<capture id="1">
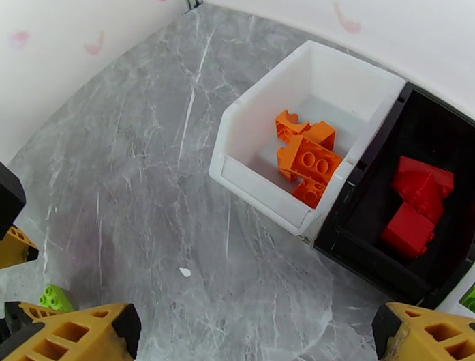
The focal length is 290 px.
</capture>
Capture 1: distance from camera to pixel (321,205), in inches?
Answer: 8.4 inches.
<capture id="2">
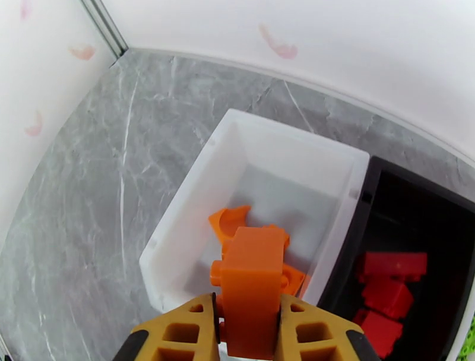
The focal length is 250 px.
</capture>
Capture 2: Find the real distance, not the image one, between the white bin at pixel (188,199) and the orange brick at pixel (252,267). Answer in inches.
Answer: 4.6 inches.
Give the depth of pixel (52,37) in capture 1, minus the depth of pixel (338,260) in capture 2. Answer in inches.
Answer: 11.5 inches.
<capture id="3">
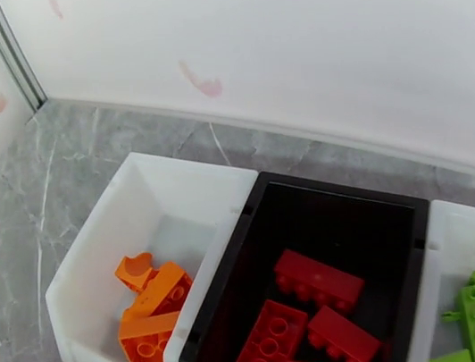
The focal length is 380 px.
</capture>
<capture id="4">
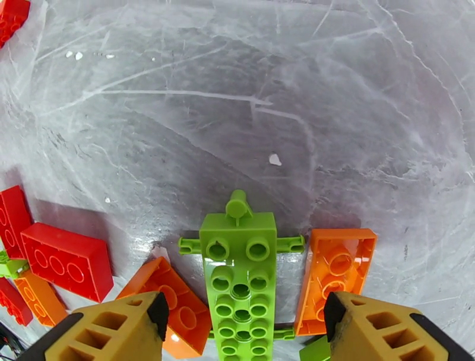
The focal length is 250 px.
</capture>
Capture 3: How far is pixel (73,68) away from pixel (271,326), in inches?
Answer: 19.8 inches.
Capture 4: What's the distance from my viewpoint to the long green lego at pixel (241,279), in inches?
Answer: 3.9 inches.
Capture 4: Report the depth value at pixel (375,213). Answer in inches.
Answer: 4.5 inches.
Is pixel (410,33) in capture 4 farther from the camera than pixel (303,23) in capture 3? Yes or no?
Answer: No.
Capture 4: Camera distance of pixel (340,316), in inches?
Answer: 2.9 inches.
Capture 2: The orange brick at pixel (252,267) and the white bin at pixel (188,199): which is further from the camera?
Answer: The white bin.
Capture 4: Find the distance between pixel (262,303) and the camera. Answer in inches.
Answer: 3.9 inches.
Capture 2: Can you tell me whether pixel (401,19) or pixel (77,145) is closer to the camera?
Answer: Pixel (401,19).
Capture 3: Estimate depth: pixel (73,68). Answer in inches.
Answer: 21.3 inches.
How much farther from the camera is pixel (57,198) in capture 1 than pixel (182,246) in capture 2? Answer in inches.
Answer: 5.9 inches.
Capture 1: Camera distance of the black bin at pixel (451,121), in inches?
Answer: 8.4 inches.
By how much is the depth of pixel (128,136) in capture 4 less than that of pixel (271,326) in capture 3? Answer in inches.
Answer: 5.3 inches.
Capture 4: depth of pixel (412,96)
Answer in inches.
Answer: 3.9 inches.
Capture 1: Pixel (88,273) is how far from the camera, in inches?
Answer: 11.0 inches.
